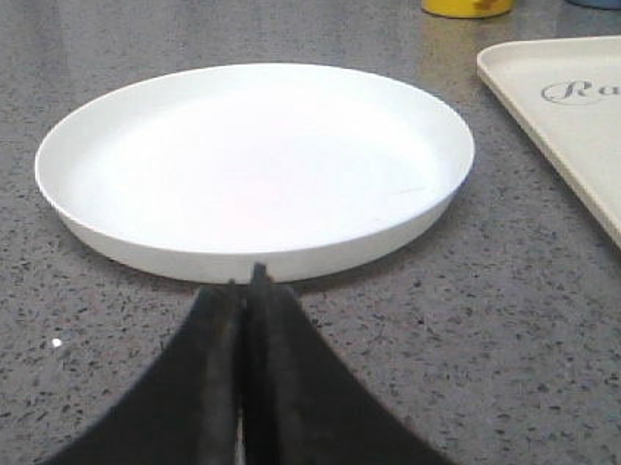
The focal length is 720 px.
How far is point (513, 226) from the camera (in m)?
0.28
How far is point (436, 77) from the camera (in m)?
0.44
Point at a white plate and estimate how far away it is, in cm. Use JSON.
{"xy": [256, 165], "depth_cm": 33.8}
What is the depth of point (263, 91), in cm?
40.4
